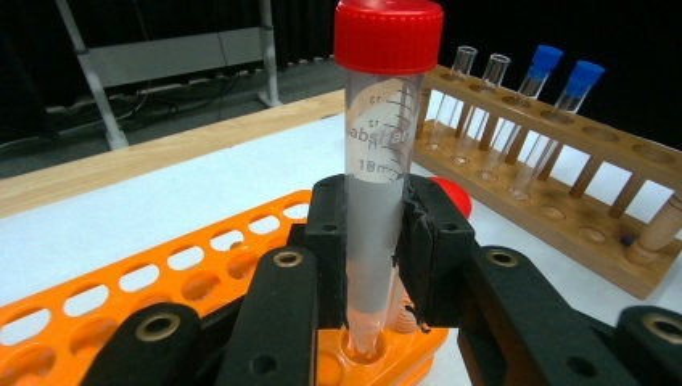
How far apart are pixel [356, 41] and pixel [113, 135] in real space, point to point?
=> Close to 170 cm.
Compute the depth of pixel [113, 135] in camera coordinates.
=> I'd say 145 cm.
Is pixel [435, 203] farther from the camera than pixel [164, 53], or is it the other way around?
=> Pixel [164, 53] is farther.
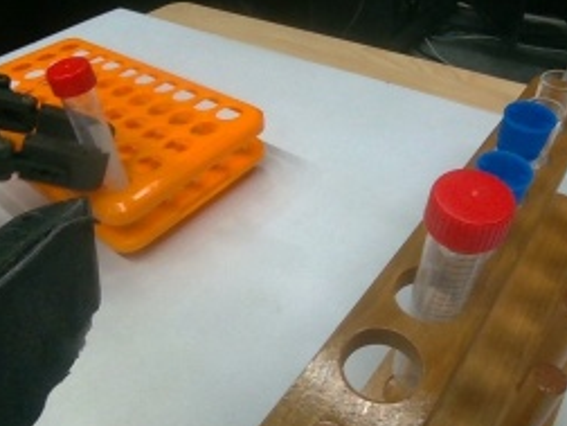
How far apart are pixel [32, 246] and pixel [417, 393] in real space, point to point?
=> Close to 11 cm.
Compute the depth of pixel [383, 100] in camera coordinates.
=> I'd say 41 cm.
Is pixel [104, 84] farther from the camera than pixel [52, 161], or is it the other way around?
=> Pixel [104, 84] is farther.
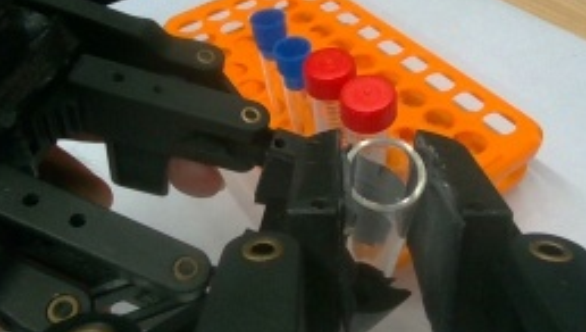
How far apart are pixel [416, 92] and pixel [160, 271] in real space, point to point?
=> Close to 21 cm.
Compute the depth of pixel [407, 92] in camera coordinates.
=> I'd say 28 cm.
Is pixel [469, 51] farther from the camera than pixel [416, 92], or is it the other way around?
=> Pixel [469, 51] is farther.
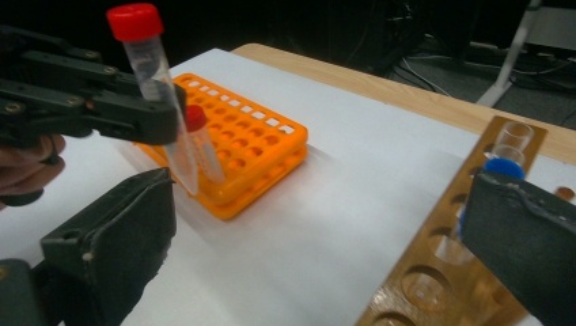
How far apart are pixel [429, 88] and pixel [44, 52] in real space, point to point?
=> Close to 171 cm.
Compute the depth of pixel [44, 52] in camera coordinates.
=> I'd say 18 cm.
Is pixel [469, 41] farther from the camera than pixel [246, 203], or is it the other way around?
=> Pixel [469, 41] is farther.
